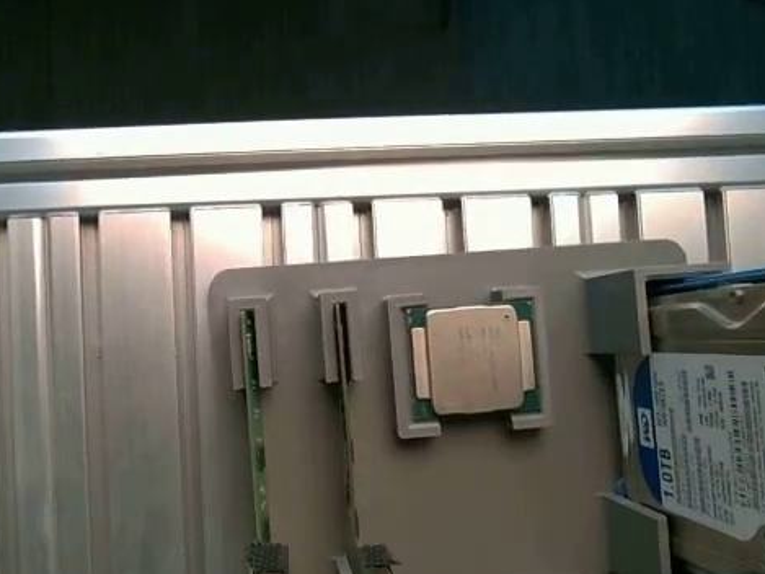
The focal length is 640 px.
Which arrow key, left or right, moves a cursor on this image from the hard drive toward the square silver processor? left
If a grasp were aimed at the exact centre of this view, on which side of the gripper would the hard drive be, right or left? right
If a banner gradually covered the image from the top down, which of the square silver processor or the hard drive would be hidden first? the square silver processor
